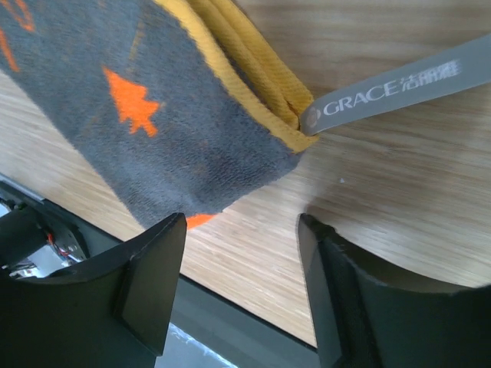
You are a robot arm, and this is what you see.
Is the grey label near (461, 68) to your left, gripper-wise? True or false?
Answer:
False
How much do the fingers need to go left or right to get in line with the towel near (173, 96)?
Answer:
3 centimeters left
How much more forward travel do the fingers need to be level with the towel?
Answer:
3 centimeters
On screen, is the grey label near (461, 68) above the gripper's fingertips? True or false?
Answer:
True
